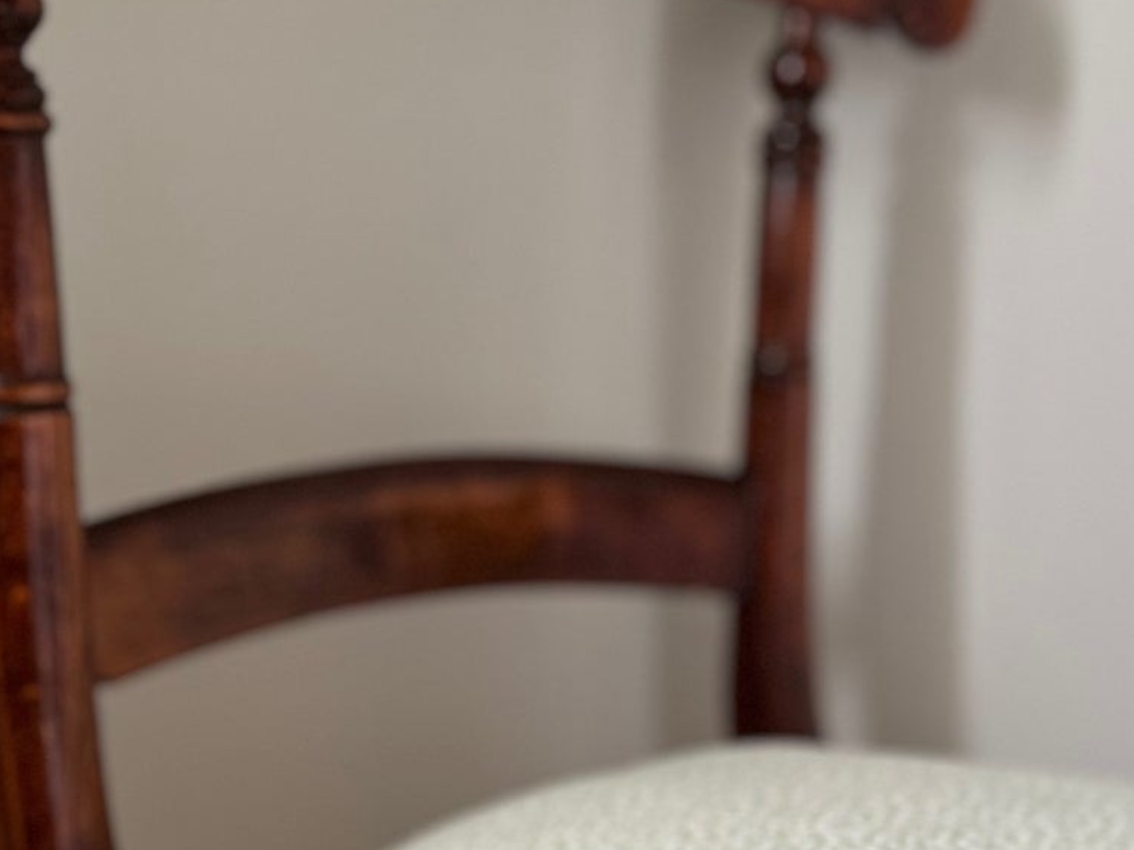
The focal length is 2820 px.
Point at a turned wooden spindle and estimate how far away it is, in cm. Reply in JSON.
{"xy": [784, 405], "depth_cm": 104.4}
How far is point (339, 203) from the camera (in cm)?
108.0
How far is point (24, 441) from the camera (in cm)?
81.8
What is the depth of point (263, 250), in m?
1.08
